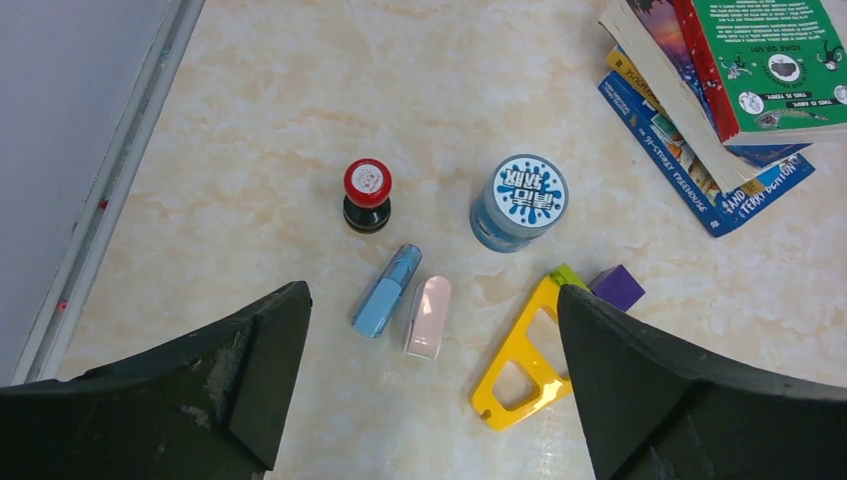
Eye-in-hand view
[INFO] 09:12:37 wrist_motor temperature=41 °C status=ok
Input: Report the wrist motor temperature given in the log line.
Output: The wrist motor temperature is 41 °C.
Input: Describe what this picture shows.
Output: Two dark gripper fingers reach over a pale marbled surface holding a red-topped stamp, a blue round container, small blue and pink pieces, a yellow frame-like piece, a purple block and a stack of books.
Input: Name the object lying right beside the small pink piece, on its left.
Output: A small blue piece
Input: What is the depth value of the small red-topped stamp at (367, 195) in centimeters?
Output: The depth of the small red-topped stamp at (367, 195) is 31.2 cm.
Input: Length of the little pink stick at (429, 318) (longest side) in centimeters?
Output: The object referred to as the little pink stick at (429, 318) is roughly 6.2 cm long.
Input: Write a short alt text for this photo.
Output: A robot gripper above small colourful objects and a pile of books on a beige marbled surface.
Input: 6 cm: is the little pink stick at (429, 318) wider than that? Reply YES or NO.
Output: NO
